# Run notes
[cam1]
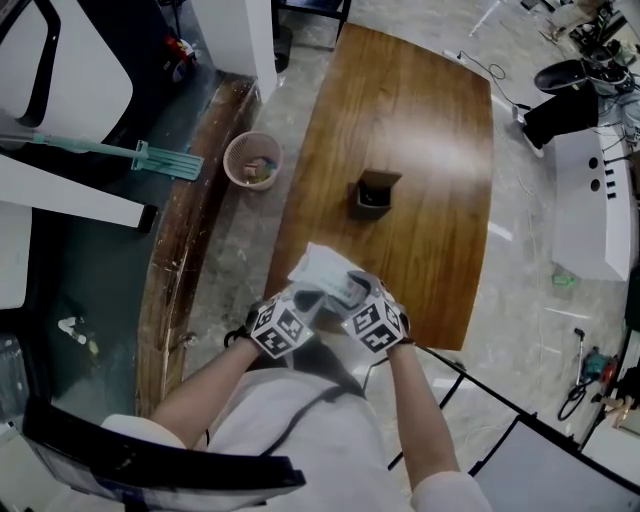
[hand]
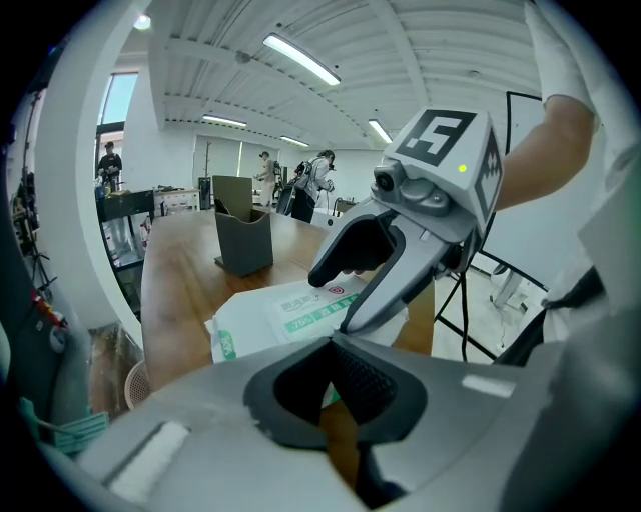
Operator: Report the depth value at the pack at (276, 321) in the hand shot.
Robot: About 108mm
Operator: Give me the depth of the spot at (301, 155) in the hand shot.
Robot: About 4738mm
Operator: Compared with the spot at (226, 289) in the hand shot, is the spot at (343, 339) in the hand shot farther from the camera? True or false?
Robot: False
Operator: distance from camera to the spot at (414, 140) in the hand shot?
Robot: About 102mm
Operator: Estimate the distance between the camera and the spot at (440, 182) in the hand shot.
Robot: About 92mm
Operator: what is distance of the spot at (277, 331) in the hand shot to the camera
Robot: About 100mm
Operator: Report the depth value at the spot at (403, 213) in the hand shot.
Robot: About 120mm
